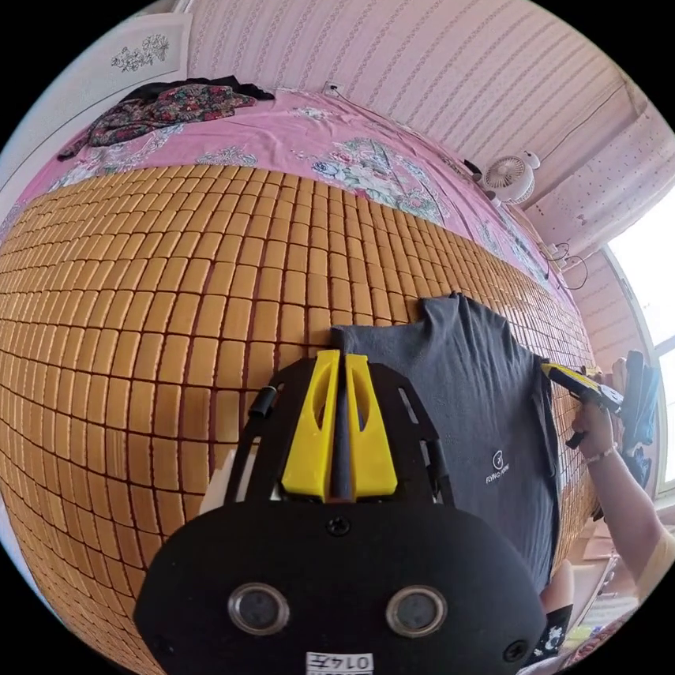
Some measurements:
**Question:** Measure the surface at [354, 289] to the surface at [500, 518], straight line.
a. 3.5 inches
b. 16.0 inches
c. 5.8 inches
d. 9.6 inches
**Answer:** b. 16.0 inches

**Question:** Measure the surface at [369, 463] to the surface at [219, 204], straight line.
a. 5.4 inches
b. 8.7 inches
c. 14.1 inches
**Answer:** c. 14.1 inches

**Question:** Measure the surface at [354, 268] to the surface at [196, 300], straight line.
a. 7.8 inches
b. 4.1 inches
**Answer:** a. 7.8 inches

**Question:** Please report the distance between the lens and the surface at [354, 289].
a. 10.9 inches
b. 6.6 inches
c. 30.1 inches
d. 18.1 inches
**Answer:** a. 10.9 inches

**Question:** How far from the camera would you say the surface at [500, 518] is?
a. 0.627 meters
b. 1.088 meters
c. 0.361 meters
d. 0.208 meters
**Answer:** d. 0.208 meters

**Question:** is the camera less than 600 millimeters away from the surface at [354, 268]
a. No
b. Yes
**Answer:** b. Yes

